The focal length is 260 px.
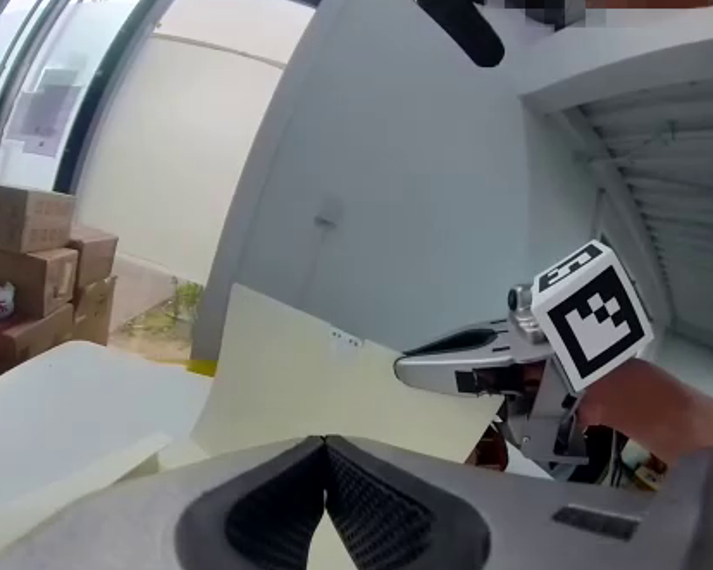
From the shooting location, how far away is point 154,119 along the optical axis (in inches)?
37.87

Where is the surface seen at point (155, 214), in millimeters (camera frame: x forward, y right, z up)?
(1050, -977, 375)

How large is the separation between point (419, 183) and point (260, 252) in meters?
0.743

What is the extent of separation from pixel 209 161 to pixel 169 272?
600 mm

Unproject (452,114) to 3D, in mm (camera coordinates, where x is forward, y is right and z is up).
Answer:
(1133, 474, 821)

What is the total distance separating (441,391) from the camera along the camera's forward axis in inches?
7.83

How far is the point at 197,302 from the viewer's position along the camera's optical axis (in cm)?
118.9

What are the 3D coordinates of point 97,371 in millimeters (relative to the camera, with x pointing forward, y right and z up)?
(310, -455, -146)

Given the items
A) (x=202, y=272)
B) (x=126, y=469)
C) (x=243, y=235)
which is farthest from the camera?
(x=202, y=272)

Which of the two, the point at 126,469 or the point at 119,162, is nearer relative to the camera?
the point at 126,469

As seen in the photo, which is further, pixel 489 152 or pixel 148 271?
pixel 489 152

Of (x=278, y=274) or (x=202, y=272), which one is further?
(x=202, y=272)

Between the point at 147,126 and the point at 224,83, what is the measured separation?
17.71 inches

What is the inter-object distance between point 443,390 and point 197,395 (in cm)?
43.3

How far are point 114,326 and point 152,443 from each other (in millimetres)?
1415

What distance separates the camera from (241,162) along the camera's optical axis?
3.765ft

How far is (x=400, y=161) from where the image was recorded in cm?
108.2

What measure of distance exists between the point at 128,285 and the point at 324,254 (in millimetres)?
1062

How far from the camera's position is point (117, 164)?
934 mm

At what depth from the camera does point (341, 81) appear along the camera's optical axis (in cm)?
94.3

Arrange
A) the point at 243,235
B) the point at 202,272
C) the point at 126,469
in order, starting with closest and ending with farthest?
the point at 126,469 → the point at 243,235 → the point at 202,272

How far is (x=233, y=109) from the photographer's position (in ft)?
3.586

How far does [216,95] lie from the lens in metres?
1.051
